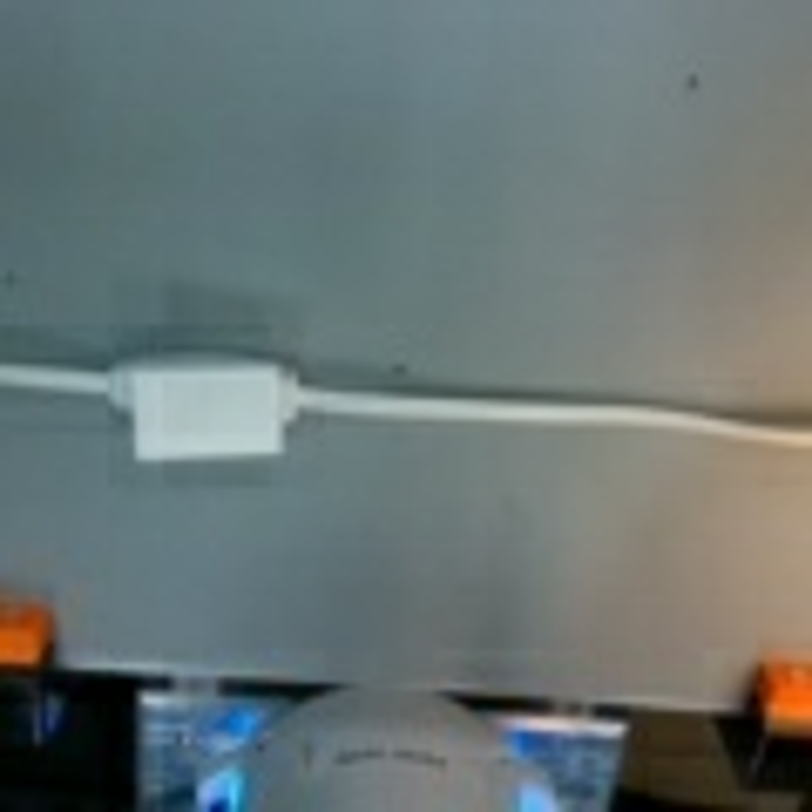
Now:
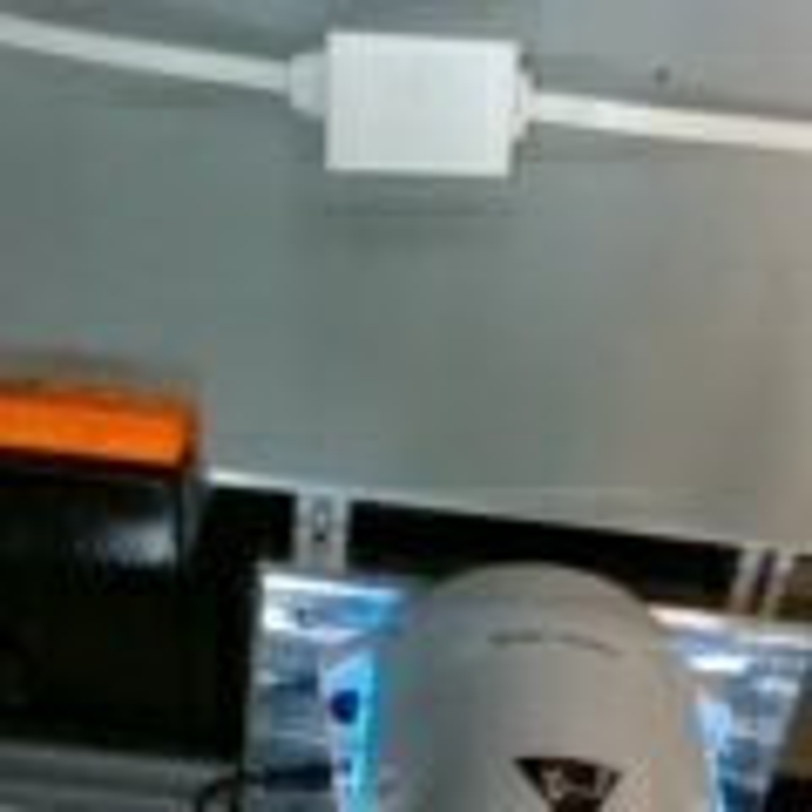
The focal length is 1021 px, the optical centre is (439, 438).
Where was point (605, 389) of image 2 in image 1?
[384, 588]
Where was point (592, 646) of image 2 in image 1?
[422, 759]
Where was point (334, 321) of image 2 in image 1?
[162, 546]
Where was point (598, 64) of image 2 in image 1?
[352, 361]
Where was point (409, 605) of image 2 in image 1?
[273, 723]
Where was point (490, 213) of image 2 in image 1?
[280, 464]
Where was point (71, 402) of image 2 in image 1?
out of view
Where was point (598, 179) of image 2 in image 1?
[362, 439]
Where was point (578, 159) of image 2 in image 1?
[344, 425]
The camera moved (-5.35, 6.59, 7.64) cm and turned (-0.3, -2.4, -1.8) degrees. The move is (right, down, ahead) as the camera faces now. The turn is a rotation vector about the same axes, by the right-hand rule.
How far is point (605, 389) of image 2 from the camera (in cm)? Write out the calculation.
Same point in image 1: (384, 588)
Lens distortion: small
With the camera's turn undone = (384, 588) rotated by (0.3, 2.4, 1.8) degrees = (422, 581)
Disparity in y = 581 - 389 = 192 px
Pixels from centre = 581 - 438 = 143 px
Depth = (focal length * move down - pixels from centre * move ahead) / disparity = (1021 * 6.59 - 143 * 7.64) / 192 = (6728.39 - 1092.52) / 192 = 5635.87 / 192 = 29.4 cm
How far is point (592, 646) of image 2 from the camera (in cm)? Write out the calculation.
Same point in image 1: (422, 759)
Lens distortion: small
With the camera's turn undone = (422, 759) rotated by (0.3, 2.4, 1.8) degrees = (455, 753)
Disparity in x = 455 - 592 = -137 px
Pixels from centre = 455 - 439 = 16 px
Depth = (focal length * move right - pixels from centre * move ahead) / disparity = (1021 * (-5.35) - 16 * 7.64) / (-137) = (-5462.35 - 122.24) / (-137) = -5584.59 / (-137) = 40.8 cm
